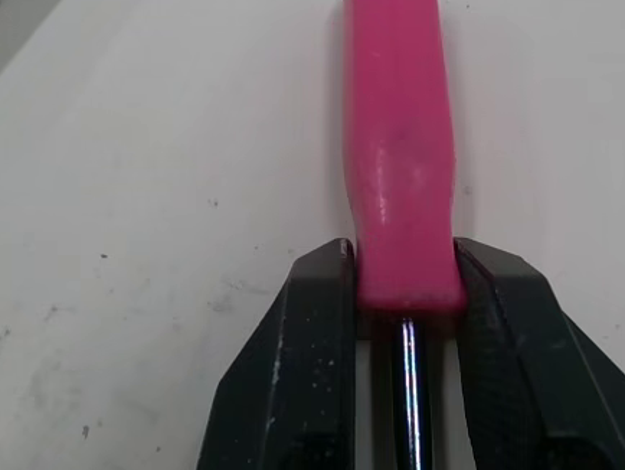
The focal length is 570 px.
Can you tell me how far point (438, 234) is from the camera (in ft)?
0.29

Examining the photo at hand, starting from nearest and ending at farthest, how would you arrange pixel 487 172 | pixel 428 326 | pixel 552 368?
pixel 552 368, pixel 428 326, pixel 487 172

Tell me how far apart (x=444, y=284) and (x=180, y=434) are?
0.05m

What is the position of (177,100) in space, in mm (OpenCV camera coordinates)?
(-29, -29, 123)

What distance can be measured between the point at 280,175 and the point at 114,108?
0.131 ft

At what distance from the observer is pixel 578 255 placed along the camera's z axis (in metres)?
0.10

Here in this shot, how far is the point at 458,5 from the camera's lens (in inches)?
5.32

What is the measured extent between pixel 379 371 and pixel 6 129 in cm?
9.1

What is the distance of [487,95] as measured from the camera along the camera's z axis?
120mm

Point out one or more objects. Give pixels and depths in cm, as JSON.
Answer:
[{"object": "pink-handled screwdriver", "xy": [396, 121], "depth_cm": 9.7}]

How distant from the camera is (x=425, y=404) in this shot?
8.0 cm

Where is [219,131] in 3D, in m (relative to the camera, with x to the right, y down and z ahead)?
(-0.019, -0.021, 0.119)

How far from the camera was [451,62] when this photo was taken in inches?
4.95

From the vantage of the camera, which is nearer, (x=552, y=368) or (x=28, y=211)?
(x=552, y=368)

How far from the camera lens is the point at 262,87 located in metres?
0.12

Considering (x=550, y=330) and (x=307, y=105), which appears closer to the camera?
(x=550, y=330)

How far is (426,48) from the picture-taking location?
0.10 m

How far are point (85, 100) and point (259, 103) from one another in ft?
0.12
